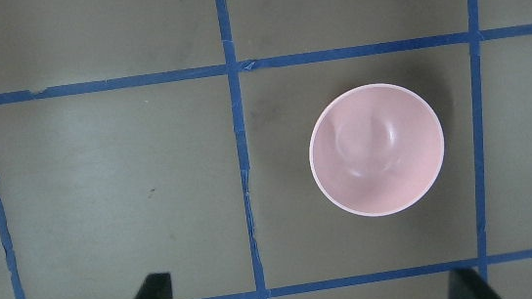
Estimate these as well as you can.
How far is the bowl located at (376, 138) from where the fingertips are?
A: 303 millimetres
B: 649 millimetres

A

